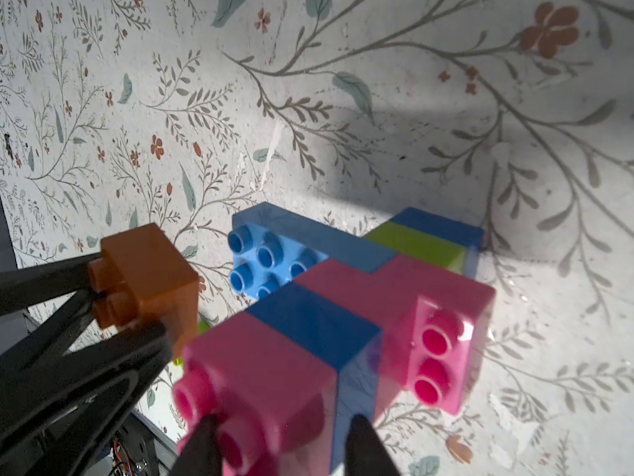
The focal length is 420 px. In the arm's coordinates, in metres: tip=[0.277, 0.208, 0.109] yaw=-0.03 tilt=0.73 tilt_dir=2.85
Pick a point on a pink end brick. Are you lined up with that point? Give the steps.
Pink end brick: pixel (255, 381)
Spot straight below the gripper: (293, 437)
Offset right in the image ≈ -0.005 m
Offset up in the image ≈ 0.016 m
Image right, in the arm's axes = (cos(yaw), sin(yaw)) = (cos(-0.03), sin(-0.03)) = (1.000, -0.030)
Image up, in the arm's axes = (-sin(yaw), cos(yaw)) = (0.030, 1.000)
Move = offset right × image right + offset up × image up = -0.005 × (1.000, -0.030) + 0.016 × (0.030, 1.000) = (-0.005, 0.016) m
New position = tip + move = (0.277, 0.208) + (-0.005, 0.016) = (0.272, 0.224) m
Distance to move = √((-0.005)² + 0.016²) = 0.017 m
Lined up (within 0.02 m)? 0.017 < 0.02, so yes
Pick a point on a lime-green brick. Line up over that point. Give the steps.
Lime-green brick: pixel (405, 240)
Spot straight below the gripper: (293, 437)
Offset right in the image ≈ -0.013 m, after correcting for the viewing angle (in raw pixels, the point is right of the landing spot)
Offset up in the image ≈ 0.020 m
Image right, in the arm's axes = (cos(yaw), sin(yaw)) = (cos(-0.03), sin(-0.03)) = (1.000, -0.030)
Image up, in the arm's axes = (-sin(yaw), cos(yaw)) = (0.030, 1.000)
Move = offset right × image right + offset up × image up = -0.013 × (1.000, -0.030) + 0.020 × (0.030, 1.000) = (-0.012, 0.020) m
New position = tip + move = (0.277, 0.208) + (-0.012, 0.020) = (0.265, 0.228) m
Distance to move = √((-0.012)² + 0.020²) = 0.023 m
Lined up to begin with (within 0.02 m)? 0.023 ≥ 0.02, so no
